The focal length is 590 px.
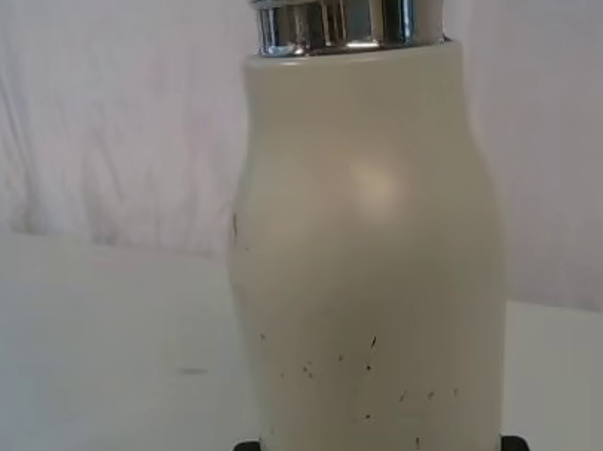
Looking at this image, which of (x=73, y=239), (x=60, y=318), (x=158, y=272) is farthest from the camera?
(x=73, y=239)

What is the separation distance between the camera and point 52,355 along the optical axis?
439 mm

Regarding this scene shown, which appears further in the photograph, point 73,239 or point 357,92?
point 73,239

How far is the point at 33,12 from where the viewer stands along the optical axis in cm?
64.8

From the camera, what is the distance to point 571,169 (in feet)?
1.438

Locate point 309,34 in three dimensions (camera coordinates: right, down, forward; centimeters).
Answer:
(0.2, -3.9, 12.2)

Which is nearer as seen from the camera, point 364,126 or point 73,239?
point 364,126

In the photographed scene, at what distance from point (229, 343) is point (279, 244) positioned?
326 millimetres

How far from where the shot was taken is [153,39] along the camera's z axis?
587 mm

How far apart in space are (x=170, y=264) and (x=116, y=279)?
5.5cm

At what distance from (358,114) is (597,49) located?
0.368m

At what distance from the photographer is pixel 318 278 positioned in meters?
0.117

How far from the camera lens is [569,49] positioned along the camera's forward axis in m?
0.415

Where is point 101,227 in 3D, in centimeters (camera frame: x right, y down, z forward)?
(-23.1, 0.4, 70.5)

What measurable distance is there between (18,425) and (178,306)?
170 millimetres

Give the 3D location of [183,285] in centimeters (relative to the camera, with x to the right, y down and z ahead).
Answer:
(-10.8, 5.6, 55.0)

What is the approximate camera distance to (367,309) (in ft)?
0.383

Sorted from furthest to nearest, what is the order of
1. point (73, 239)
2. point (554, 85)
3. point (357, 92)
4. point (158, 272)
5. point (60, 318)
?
point (73, 239), point (158, 272), point (60, 318), point (554, 85), point (357, 92)

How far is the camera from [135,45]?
599 mm

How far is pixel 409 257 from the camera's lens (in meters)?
0.115

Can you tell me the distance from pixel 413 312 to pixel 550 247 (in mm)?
392

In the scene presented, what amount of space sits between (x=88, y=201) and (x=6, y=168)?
5.06 inches

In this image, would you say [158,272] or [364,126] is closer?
[364,126]
